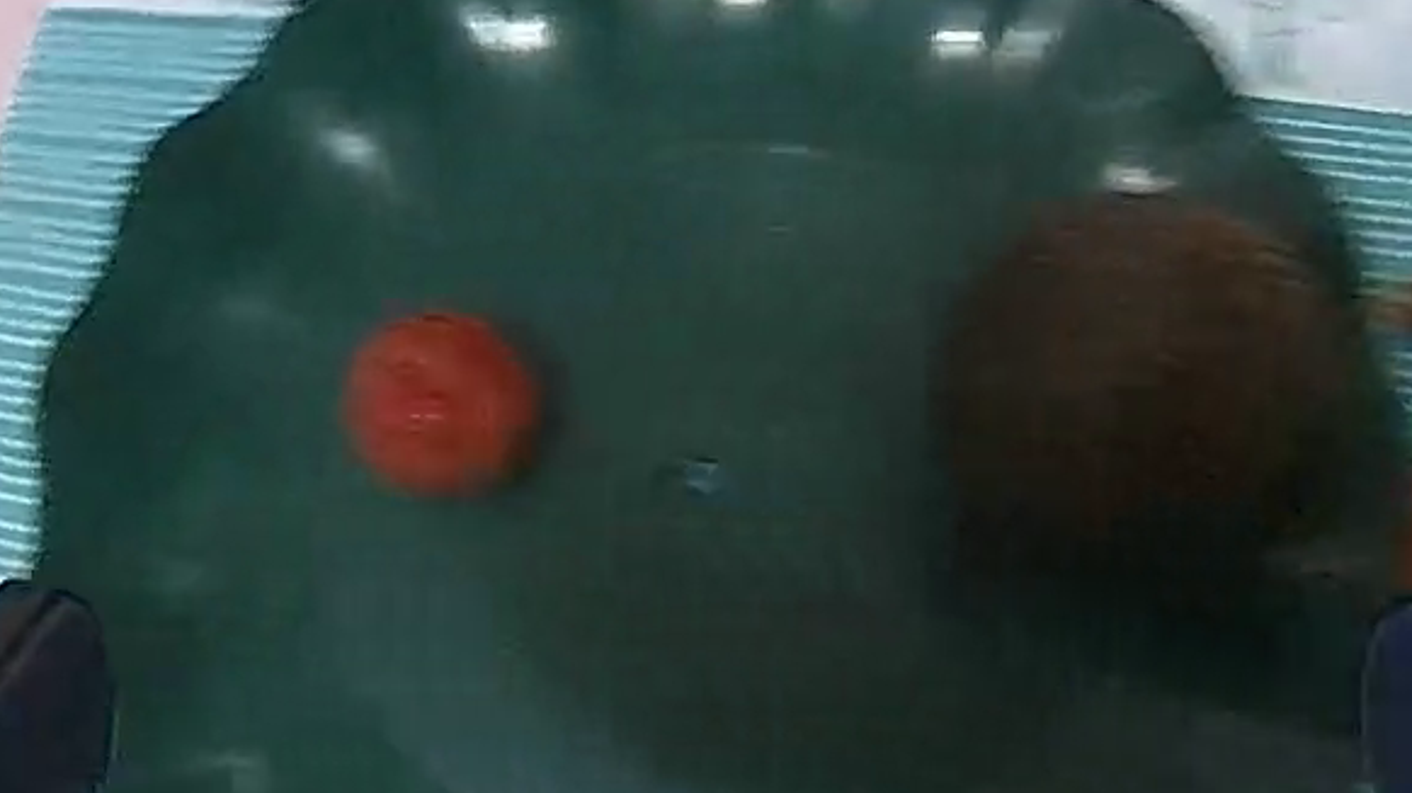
Can I get the width of the small red fruit at (440,411)? Measure in cm.
3.3 cm
Need depth of the small red fruit at (440,411) from the camera. Measure in cm.
24.1 cm
